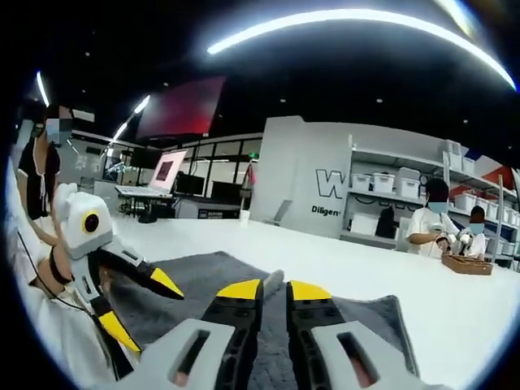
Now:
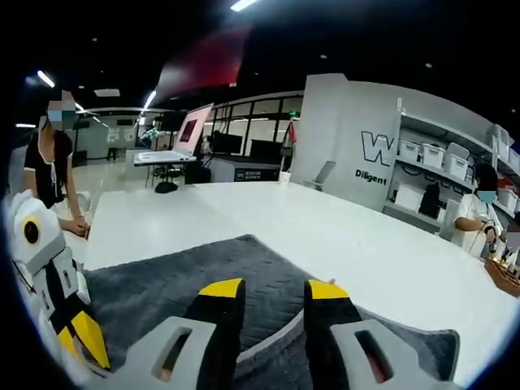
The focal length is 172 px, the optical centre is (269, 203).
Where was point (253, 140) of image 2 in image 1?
[214, 182]
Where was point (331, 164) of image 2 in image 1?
[288, 203]
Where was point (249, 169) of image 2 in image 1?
[211, 210]
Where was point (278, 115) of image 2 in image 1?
[238, 157]
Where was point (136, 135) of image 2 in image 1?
[103, 166]
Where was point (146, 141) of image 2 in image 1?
[114, 175]
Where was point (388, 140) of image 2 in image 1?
[341, 175]
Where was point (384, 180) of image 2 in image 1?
[339, 212]
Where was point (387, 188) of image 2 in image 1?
[341, 220]
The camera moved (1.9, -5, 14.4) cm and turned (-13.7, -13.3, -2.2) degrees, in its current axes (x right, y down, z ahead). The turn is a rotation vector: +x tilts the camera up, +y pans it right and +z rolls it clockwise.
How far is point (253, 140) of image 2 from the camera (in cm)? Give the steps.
Match in image 1: (214, 182)
Lens distortion: small
Corrected for the turn = (214, 182) rotated by (13.7, 13.3, 2.2) degrees = (256, 139)
Parallax in x = 256 − 253 = 3 px, too small to triangulate
Estimated depth ≈ 401.2 cm
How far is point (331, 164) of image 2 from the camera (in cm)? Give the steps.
Match in image 1: (288, 203)
Lens distortion: small
Corrected for the turn = (288, 203) rotated by (13.7, 13.3, 2.2) degrees = (333, 161)
Parallax in y = 161 − 164 = -3 px, too small to triangulate
Estimated depth ≈ 216.8 cm
